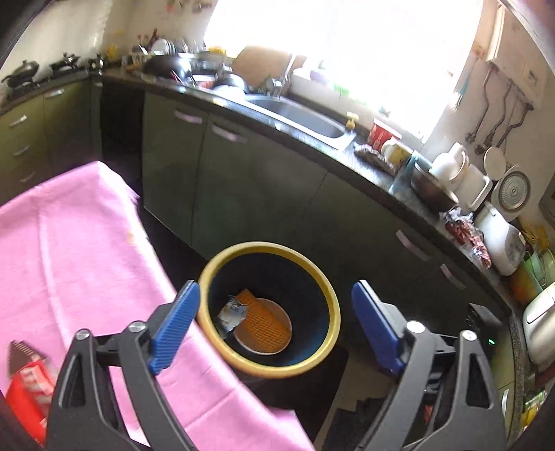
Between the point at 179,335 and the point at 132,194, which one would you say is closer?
the point at 179,335

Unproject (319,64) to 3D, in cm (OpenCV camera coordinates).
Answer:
(16.4, -60.6, 61.0)

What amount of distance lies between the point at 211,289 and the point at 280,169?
378 millimetres

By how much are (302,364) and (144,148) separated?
101.4cm

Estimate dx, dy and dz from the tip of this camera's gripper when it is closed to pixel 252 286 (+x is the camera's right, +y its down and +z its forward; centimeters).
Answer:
(-4.9, 8.9, 30.5)

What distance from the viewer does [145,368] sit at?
4.7cm

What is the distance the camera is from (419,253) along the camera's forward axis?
0.471m

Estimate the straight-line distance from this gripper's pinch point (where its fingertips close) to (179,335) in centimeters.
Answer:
6.7

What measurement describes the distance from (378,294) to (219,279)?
1.763 feet

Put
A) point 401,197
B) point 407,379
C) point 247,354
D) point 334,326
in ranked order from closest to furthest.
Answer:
point 407,379, point 334,326, point 247,354, point 401,197

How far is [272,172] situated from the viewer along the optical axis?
23.04 inches

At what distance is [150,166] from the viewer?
2.785 ft

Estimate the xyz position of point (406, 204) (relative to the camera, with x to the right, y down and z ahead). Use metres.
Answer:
(0.325, -0.058, 0.456)

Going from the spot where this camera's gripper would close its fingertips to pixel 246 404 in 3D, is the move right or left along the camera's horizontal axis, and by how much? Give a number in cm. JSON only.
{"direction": "left", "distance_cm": 2.9}

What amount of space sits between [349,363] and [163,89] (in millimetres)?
1483

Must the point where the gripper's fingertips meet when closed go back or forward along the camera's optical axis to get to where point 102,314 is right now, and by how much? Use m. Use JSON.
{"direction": "forward", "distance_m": 0.031}

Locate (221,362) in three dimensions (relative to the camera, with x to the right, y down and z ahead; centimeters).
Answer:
(-5.6, 13.8, 18.4)

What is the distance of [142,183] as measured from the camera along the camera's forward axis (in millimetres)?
951

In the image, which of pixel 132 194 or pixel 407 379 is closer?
pixel 407 379

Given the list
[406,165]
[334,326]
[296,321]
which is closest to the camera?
[334,326]

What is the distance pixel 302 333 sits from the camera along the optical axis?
0.398m

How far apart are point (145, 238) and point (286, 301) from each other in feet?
1.034

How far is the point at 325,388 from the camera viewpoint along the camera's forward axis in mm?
766

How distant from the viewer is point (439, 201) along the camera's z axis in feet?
1.624

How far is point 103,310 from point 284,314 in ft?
1.202

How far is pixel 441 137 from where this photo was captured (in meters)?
0.701

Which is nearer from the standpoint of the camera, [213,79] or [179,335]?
[179,335]
